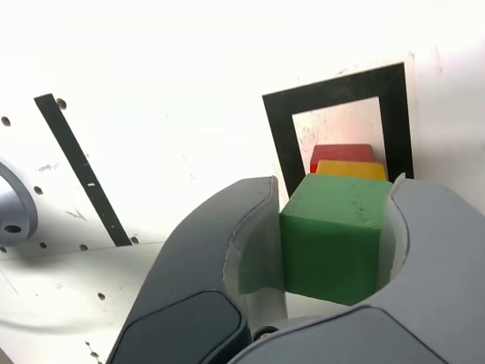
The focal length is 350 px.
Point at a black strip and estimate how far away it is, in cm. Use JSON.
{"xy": [47, 105], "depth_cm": 28.5}
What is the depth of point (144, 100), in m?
0.267
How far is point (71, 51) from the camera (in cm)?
25.9
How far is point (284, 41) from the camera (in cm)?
22.8
